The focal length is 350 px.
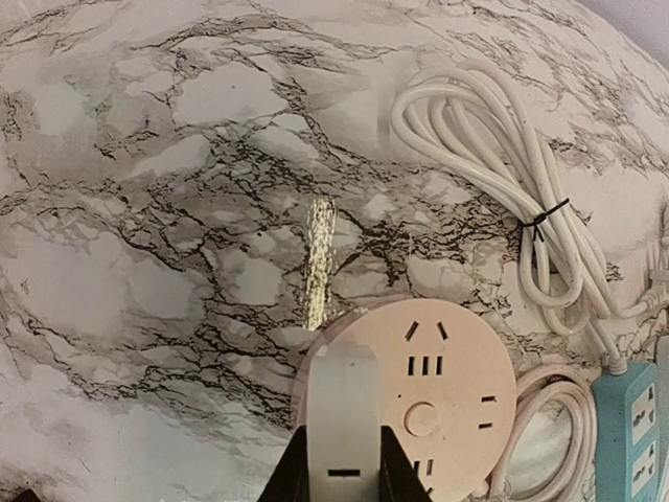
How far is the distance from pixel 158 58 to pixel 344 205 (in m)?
0.136

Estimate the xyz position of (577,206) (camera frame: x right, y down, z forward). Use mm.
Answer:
(164, -36, 206)

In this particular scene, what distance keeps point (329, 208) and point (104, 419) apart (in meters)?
0.150

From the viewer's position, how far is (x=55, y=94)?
0.466 ft

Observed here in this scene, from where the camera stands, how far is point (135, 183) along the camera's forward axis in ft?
0.484

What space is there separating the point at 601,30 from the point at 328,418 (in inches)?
18.34

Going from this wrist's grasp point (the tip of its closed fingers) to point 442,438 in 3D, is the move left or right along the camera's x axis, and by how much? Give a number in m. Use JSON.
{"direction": "right", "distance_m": 0.042}

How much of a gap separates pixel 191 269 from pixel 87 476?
0.122 meters

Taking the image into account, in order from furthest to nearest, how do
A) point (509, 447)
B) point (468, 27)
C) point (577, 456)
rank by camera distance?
point (468, 27), point (577, 456), point (509, 447)

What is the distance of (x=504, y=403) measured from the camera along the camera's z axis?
0.461ft

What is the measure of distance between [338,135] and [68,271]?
0.151 m

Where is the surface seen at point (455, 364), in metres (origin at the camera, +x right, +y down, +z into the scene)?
(0.047, 0.044, 0.137)

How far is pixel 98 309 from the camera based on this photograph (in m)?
0.136

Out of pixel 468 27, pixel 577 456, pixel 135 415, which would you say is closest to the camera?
pixel 135 415

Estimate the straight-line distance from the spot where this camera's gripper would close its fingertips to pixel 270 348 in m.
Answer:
0.068

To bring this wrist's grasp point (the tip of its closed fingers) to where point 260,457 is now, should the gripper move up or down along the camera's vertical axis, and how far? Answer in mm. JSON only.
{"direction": "down", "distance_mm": 39}

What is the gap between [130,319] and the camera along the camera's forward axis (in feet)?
0.455

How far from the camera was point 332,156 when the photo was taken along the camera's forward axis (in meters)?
0.171

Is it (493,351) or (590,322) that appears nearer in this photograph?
(493,351)

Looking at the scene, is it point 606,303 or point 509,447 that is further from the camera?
point 606,303

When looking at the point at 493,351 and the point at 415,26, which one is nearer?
the point at 493,351

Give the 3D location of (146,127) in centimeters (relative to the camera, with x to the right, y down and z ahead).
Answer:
(-9.9, -6.6, 15.2)

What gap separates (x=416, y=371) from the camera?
13.3 centimetres

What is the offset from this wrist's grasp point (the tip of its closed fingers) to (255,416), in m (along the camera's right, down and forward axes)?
(-0.039, 0.018, 0.052)

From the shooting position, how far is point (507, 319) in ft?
0.588

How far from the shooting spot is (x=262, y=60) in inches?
6.73

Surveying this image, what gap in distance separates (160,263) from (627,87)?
44.3 centimetres
